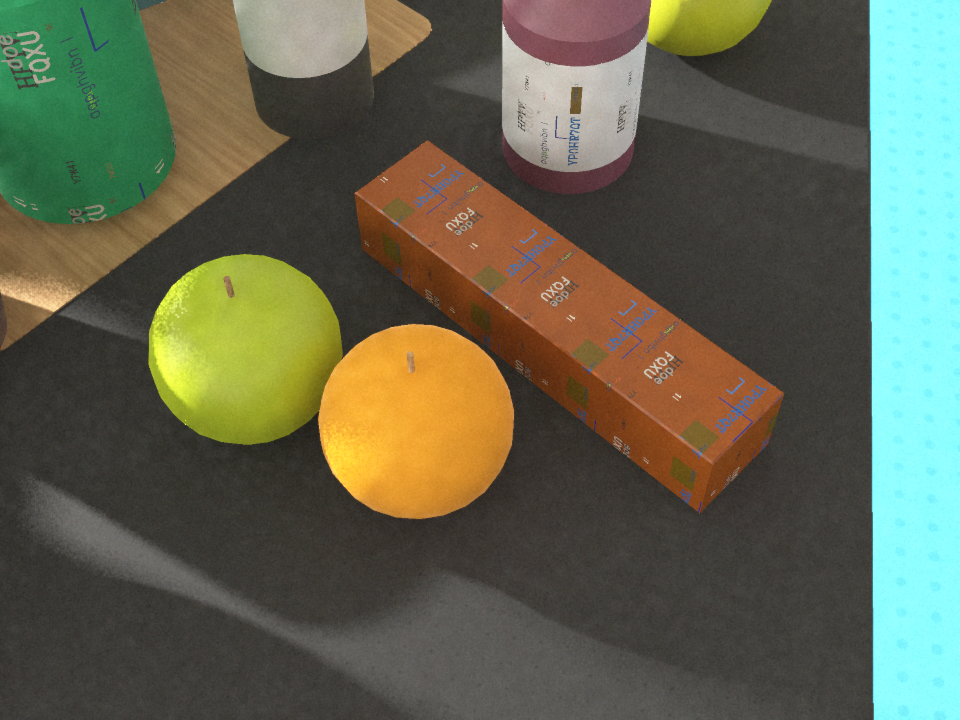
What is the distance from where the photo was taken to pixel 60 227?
0.600m

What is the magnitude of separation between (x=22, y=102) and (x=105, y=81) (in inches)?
1.37

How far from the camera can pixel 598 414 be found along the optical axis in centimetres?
52.0

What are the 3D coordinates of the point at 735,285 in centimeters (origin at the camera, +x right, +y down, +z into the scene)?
(11.5, -3.3, 57.6)

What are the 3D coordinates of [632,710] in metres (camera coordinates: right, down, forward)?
(0.055, 0.127, 0.464)

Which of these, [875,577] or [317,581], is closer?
[317,581]

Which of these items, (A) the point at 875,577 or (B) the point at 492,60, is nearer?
(B) the point at 492,60

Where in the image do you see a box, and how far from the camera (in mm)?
(569, 324), 515 mm

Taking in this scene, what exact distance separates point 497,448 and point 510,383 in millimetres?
74

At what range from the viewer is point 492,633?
18.97 inches

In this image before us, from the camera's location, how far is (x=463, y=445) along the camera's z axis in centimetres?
46.4

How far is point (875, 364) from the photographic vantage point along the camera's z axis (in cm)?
145.0

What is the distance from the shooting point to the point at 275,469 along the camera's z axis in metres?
0.524

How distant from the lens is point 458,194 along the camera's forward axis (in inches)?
21.91

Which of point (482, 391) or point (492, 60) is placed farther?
point (492, 60)

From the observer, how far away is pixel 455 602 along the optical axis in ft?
1.605

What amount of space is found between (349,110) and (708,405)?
24.5cm

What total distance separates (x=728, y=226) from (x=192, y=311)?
9.98 inches
